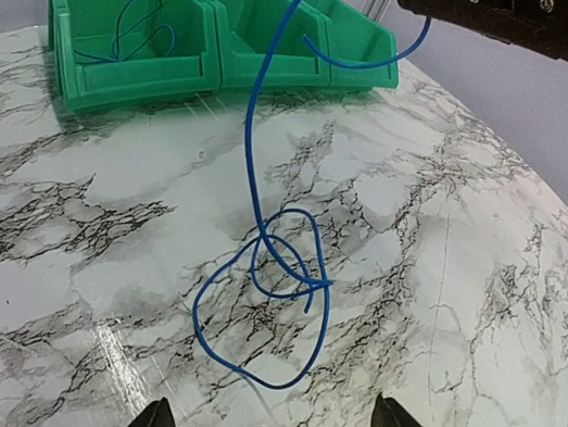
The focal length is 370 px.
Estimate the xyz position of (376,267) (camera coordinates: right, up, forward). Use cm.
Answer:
(6.2, -3.6, 23.8)

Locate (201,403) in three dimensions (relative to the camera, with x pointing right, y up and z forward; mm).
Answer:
(-37, -85, 146)

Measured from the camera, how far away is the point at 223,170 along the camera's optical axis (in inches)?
9.94

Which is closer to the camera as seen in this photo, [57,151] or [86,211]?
[86,211]

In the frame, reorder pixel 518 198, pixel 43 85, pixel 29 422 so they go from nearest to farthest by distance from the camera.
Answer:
pixel 29 422 < pixel 43 85 < pixel 518 198

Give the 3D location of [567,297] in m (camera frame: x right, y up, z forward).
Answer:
(0.304, -0.085, 0.305)

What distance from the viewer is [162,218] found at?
0.681ft

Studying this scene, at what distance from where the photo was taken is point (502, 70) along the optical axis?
1.774 ft

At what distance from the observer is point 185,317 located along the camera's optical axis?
0.172 metres

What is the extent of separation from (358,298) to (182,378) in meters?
0.115

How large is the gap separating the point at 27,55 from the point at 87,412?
1.086ft

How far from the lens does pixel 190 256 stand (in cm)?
19.7

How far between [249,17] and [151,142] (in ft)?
0.799

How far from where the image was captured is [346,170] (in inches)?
11.89

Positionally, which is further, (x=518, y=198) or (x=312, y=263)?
(x=518, y=198)

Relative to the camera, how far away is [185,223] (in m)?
0.211

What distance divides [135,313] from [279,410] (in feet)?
0.275

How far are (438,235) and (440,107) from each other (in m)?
0.303

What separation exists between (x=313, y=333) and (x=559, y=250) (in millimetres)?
369

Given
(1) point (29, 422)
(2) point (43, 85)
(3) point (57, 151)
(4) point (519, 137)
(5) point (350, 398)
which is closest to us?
(1) point (29, 422)

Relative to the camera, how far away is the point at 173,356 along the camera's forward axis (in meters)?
0.156

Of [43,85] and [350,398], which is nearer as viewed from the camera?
[350,398]

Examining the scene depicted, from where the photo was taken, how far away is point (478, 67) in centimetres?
57.3
